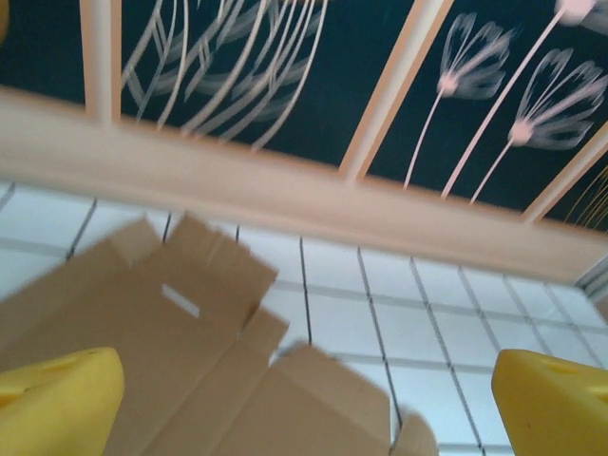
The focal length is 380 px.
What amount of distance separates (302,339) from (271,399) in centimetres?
8.7

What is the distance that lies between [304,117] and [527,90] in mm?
303

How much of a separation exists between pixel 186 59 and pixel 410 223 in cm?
42.9

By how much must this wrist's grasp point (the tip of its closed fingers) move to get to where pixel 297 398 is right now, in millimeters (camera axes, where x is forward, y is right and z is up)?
(314, -6, -149)

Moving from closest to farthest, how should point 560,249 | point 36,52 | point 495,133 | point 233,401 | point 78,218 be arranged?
point 233,401
point 36,52
point 78,218
point 495,133
point 560,249

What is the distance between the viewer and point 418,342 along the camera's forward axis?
51.9 cm

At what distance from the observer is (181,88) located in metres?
0.468

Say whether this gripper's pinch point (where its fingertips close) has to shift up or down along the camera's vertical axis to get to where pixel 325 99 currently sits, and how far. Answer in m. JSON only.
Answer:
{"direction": "up", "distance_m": 0.205}

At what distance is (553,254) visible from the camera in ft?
2.406

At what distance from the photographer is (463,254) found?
699 millimetres

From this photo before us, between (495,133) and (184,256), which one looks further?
(495,133)

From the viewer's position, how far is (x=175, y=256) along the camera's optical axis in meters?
0.492

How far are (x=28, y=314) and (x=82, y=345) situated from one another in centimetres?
6.1

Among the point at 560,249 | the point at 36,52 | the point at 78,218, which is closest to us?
the point at 36,52

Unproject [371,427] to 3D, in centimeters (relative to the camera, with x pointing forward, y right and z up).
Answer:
(41.0, 7.7, -21.6)

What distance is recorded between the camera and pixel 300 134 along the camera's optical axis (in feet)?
1.709

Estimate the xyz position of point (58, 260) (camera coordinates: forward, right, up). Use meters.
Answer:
(0.436, -0.285, -0.036)

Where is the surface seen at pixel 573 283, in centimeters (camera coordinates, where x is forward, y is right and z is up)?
(79.1, 57.7, -11.4)

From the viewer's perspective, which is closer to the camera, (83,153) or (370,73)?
(370,73)

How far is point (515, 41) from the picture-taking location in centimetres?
45.6

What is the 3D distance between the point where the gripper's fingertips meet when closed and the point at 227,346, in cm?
35.7

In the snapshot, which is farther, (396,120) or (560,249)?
(560,249)

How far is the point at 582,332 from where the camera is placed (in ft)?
2.147

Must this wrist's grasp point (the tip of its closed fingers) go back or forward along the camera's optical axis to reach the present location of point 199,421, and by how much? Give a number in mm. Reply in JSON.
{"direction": "forward", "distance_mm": 267}

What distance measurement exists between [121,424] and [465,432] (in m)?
0.379

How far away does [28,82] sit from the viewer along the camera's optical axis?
17.63 inches

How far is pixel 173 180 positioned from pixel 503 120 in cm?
48.3
